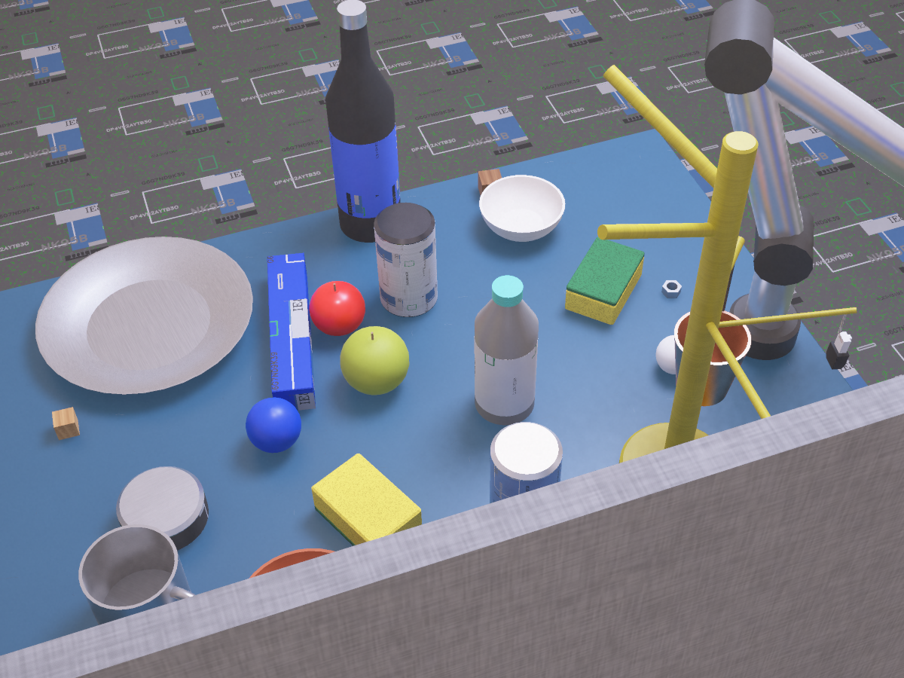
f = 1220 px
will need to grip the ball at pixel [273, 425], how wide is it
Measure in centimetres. approximately 5.5 cm
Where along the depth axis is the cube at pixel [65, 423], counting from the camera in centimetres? approximately 126.4 cm
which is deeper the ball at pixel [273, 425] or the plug the ball
